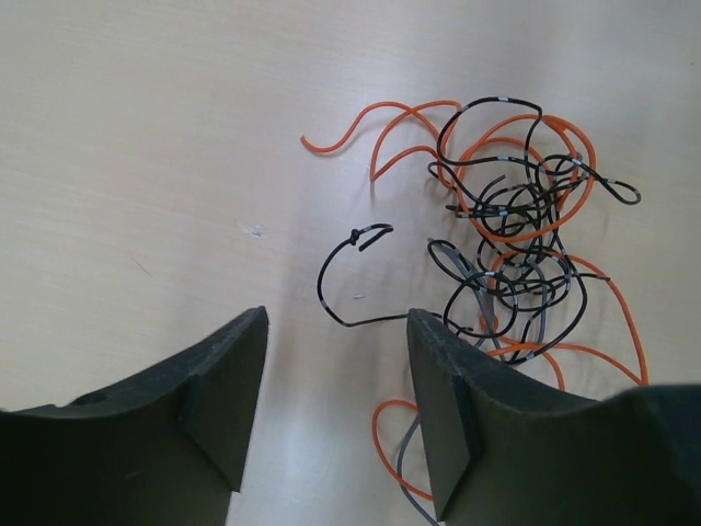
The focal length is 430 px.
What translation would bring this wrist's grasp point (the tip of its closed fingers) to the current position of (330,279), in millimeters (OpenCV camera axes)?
(-5, -11, 46)

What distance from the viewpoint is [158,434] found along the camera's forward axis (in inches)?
2.67

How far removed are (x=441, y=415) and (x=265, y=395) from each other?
11.7 cm

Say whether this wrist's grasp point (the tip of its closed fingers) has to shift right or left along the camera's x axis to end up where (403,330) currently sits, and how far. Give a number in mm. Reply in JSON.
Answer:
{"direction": "right", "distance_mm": 28}

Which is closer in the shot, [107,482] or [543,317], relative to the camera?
[107,482]

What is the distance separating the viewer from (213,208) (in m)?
0.200

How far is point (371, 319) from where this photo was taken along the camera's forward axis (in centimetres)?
19.3

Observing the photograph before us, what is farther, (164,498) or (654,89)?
(654,89)

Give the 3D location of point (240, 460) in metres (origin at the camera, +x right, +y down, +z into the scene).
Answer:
(-0.031, 0.052, 0.116)

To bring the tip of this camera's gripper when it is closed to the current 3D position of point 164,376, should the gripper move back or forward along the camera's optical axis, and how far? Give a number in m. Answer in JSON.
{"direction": "back", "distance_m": 0.063}

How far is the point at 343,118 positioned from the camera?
0.199 metres

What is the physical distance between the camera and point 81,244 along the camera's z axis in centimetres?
20.2

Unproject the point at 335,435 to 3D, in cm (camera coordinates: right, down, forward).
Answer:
(-0.8, 7.4, 19.1)

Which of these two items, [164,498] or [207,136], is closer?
[164,498]

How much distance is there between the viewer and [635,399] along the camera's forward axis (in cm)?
3.6

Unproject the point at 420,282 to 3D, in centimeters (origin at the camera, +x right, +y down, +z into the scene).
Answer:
(3.0, 0.6, 19.3)

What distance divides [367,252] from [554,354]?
94 mm

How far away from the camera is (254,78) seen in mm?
202

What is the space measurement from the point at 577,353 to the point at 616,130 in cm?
10.2

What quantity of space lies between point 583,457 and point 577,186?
0.175 m

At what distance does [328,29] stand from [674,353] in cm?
21.5

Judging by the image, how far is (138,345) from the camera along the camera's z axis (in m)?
0.198

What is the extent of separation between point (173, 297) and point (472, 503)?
0.539ft

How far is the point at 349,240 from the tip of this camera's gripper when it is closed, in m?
0.055

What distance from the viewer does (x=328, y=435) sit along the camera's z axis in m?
0.191
